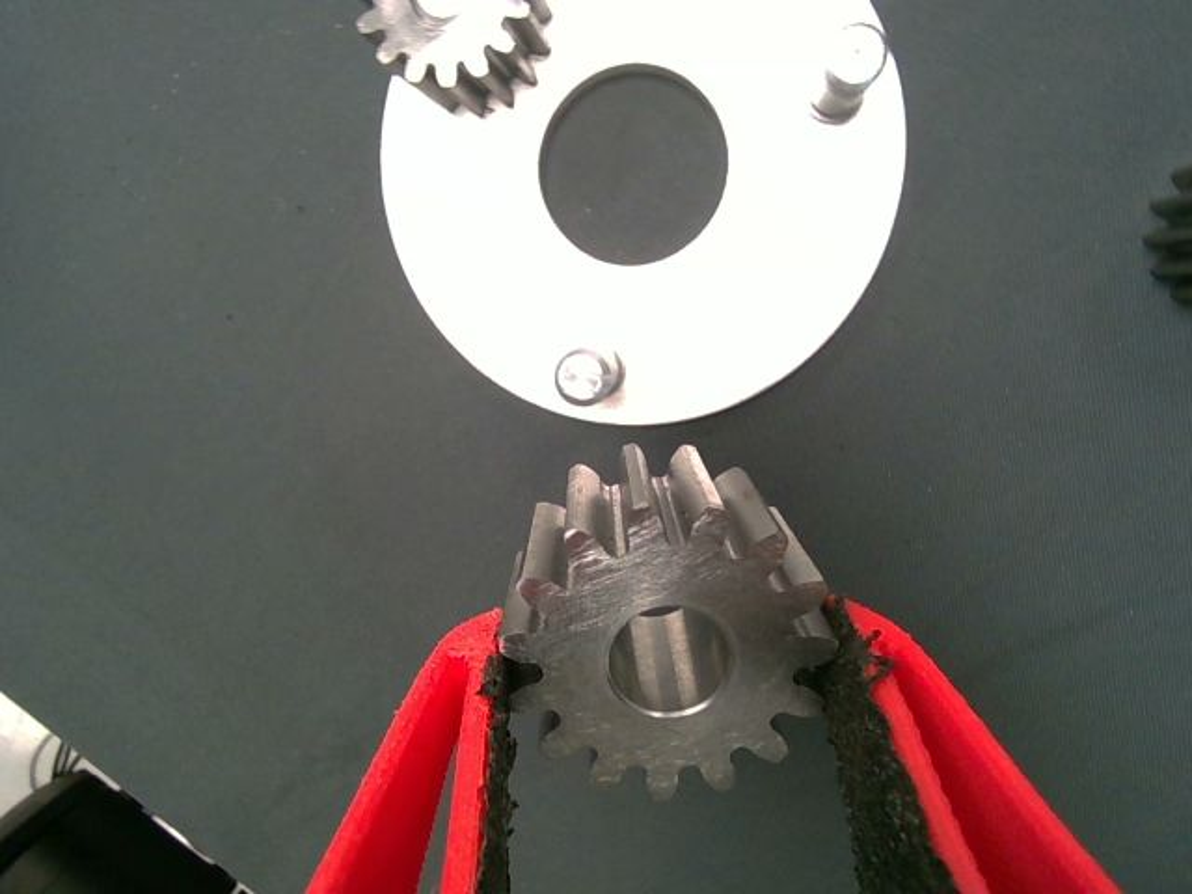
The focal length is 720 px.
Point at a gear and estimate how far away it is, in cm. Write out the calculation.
Pixel: (680, 665)
Opposite edges: (512, 581), (822, 661)
Size in the image = √((822 − 512)² + (661 − 581)²) = 320 px
Physical size ≈ 3.8 cm
Depth = focal length × physical size ÷ size in the image = 720 × 3.8 ÷ 320 = 8.6 cm
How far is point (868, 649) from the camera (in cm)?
8.1
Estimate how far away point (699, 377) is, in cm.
19.3
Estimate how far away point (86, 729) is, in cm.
25.2
